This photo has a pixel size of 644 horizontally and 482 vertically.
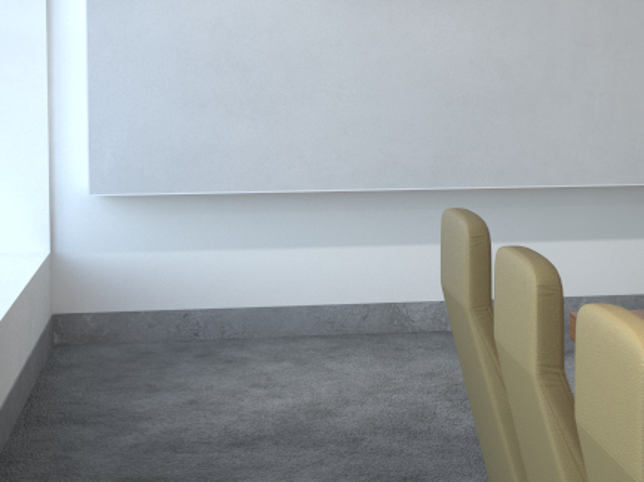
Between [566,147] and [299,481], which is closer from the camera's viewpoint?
[299,481]

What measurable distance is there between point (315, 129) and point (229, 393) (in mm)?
1897

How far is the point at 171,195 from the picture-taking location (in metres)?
8.60

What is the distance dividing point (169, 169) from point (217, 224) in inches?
20.7

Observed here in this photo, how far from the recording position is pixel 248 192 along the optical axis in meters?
8.43

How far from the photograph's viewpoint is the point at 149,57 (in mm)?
8256

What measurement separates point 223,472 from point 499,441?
7.75 ft

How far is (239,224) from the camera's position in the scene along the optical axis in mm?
8671

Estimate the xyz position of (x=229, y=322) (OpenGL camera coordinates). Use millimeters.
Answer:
(-600, -525, -8753)

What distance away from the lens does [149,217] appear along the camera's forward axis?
8615mm

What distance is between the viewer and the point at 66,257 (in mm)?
8604

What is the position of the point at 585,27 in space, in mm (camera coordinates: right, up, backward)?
(1729, 1398, -8471)

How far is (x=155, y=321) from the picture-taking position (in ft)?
28.6

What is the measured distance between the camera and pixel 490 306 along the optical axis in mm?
3920

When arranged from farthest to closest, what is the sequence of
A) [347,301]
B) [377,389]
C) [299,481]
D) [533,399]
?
[347,301]
[377,389]
[299,481]
[533,399]

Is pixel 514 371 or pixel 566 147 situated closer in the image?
pixel 514 371

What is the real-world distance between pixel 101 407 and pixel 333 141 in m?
2.31

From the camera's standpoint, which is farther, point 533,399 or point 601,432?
point 533,399

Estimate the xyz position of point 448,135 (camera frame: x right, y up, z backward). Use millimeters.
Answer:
(824, 683, -8495)

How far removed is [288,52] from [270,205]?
1.03m

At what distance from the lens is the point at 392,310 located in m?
8.83

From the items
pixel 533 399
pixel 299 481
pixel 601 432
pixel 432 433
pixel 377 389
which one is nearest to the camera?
pixel 601 432

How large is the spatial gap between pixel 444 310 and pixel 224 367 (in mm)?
1661
